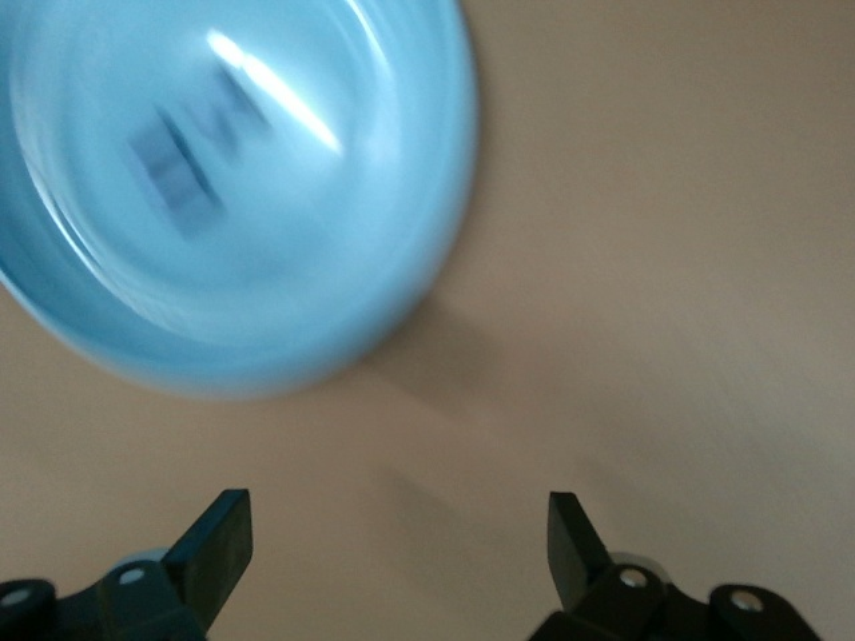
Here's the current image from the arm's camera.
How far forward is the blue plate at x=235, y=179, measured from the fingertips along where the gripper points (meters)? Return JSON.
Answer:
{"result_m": 0.049}
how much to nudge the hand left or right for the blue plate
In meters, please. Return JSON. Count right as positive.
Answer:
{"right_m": -0.067}
